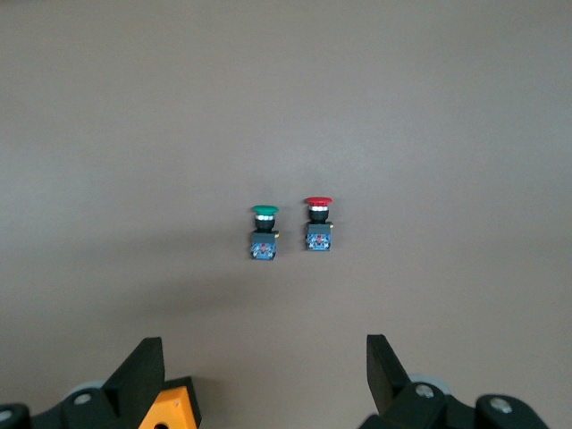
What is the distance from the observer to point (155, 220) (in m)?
0.52

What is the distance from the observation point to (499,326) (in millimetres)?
548

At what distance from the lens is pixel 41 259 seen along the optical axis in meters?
0.53

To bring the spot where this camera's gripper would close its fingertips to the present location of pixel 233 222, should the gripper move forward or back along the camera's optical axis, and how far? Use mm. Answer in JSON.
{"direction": "forward", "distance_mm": 363}

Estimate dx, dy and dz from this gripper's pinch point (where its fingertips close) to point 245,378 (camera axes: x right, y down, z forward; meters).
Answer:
(-0.057, 0.199, 0.383)

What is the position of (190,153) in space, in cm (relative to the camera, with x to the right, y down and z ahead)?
(-14.6, -9.4, 51.7)

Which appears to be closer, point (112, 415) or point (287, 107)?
point (112, 415)

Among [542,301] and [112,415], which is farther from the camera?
[542,301]

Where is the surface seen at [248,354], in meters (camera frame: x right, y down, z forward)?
(-0.062, 0.218, 0.544)

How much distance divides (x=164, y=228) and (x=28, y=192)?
0.692ft

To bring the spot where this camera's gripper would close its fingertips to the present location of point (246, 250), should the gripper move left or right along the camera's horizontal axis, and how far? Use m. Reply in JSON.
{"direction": "left", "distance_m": 0.053}

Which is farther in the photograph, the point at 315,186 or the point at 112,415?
the point at 315,186

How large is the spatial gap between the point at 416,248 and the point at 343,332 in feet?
0.57

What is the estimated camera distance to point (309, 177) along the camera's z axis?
52.4 cm

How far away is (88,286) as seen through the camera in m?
0.53

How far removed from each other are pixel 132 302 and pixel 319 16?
516 mm

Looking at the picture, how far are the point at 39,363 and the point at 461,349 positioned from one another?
66.9 centimetres

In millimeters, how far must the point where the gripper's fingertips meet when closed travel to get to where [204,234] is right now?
384

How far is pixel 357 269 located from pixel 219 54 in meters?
0.38

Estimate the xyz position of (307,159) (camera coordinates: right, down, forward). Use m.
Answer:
(0.030, -0.085, 0.522)

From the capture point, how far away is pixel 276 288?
53.7 cm

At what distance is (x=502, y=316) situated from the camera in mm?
547

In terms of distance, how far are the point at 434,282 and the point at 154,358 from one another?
494 mm

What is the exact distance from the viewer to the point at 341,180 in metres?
0.53

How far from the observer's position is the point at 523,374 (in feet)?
1.82
